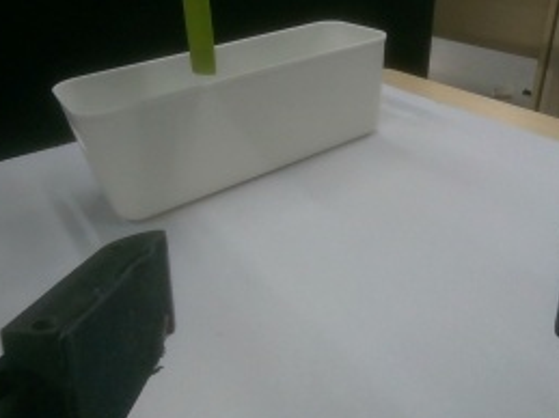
What's the camera depth reading for pixel (221, 48)?
Options: 44.1 cm | 28.4 cm | 106.0 cm | 68.4 cm
44.1 cm

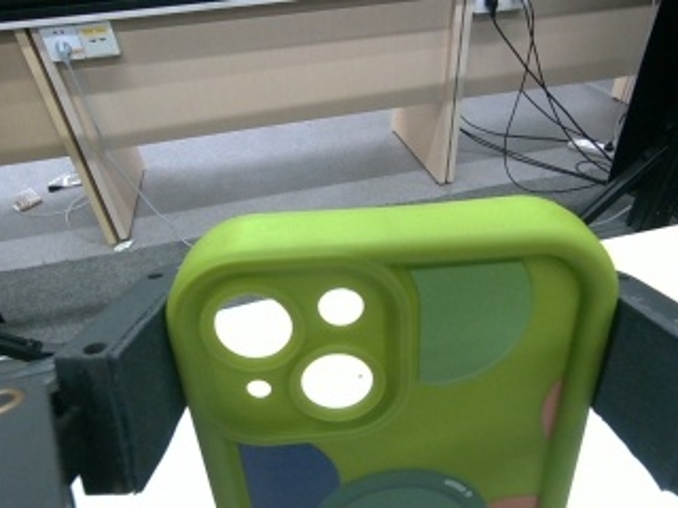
What's the camera depth reading for pixel (195, 98)?
Options: 87.3 cm | 137.1 cm
137.1 cm

